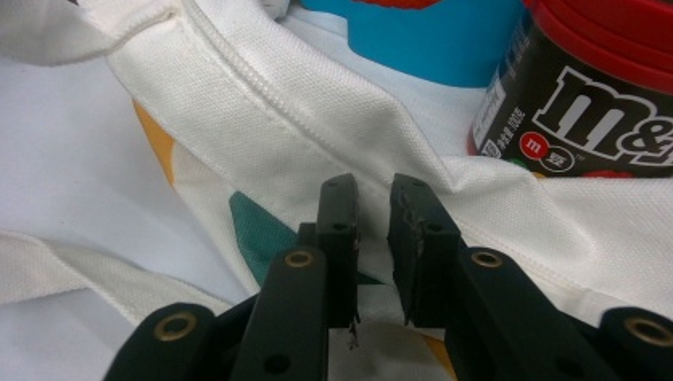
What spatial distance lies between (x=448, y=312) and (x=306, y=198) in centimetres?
4.5

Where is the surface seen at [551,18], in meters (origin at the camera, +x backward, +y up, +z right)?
(-0.086, 0.043, 0.053)

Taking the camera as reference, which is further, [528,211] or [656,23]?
[528,211]

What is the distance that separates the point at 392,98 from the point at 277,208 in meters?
0.041

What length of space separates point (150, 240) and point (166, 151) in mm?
32

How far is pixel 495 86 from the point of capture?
11.6 cm

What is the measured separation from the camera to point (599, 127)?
8.8 centimetres

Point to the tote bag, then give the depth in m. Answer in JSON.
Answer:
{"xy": [319, 118], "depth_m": 0.091}

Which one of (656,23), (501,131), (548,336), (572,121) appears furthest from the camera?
(501,131)

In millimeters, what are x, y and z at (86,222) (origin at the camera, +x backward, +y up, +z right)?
(-122, -11, -88)

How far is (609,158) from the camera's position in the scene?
92 mm

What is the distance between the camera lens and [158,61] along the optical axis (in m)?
0.095

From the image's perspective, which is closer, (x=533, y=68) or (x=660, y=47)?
(x=660, y=47)

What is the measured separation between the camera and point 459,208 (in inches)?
3.66

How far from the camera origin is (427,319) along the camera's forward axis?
0.235ft

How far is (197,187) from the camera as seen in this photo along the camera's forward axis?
0.120 m

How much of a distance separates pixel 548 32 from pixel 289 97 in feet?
0.223

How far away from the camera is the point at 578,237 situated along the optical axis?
94 millimetres
